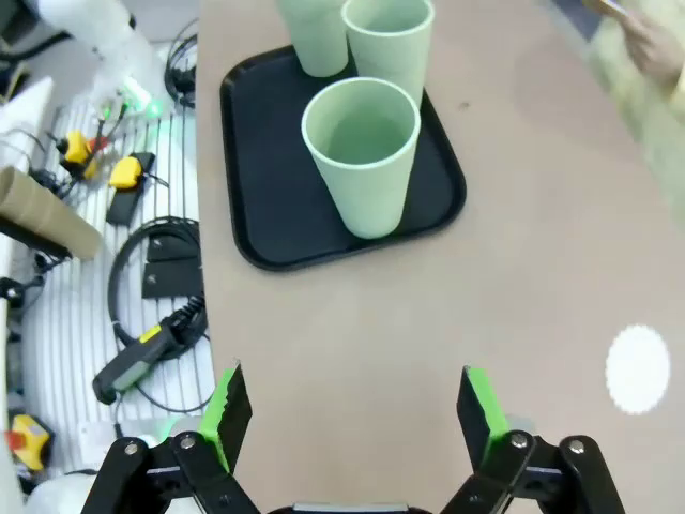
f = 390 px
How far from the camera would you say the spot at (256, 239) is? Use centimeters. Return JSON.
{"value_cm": 42.5}

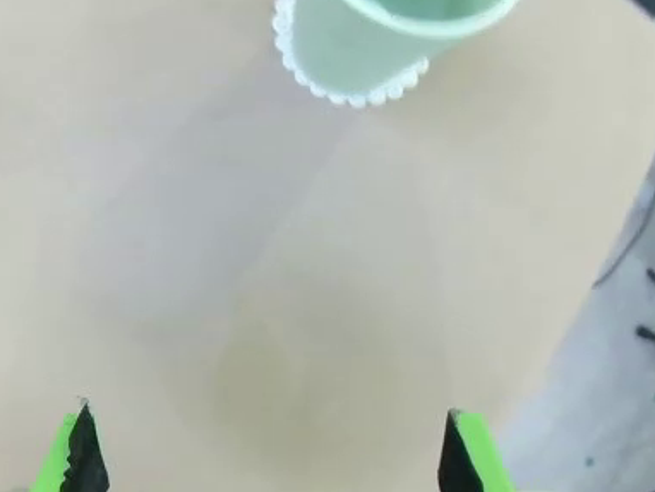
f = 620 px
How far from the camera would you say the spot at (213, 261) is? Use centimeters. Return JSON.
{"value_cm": 35.1}

